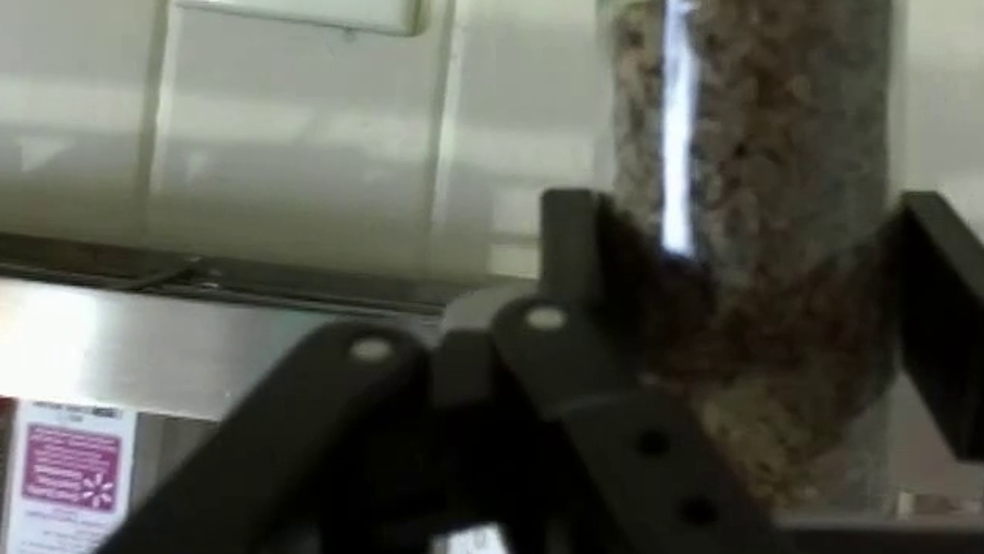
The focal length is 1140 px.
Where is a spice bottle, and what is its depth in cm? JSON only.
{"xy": [752, 38], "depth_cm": 14.5}
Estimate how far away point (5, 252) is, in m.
0.31
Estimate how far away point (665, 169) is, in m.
0.15
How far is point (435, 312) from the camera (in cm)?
30.2
